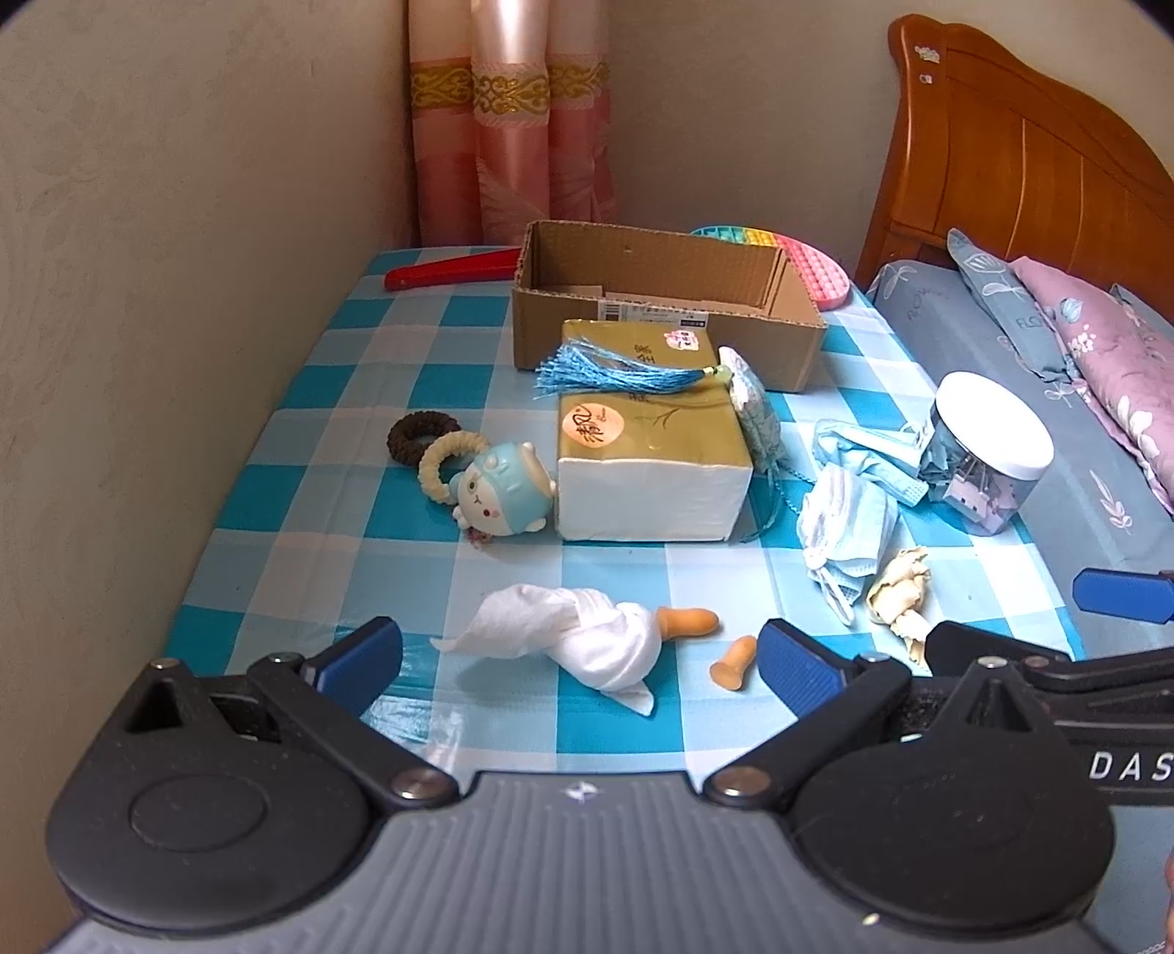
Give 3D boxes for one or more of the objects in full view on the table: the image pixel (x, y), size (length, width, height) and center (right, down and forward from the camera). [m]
- white cloth: [610, 647]; [0.090, 0.040, 0.044]; [-0.014, 0.069, 0.227] m
- blue face mask: [847, 522]; [0.085, 0.052, 0.036]; [0.140, 0.032, 0.281] m

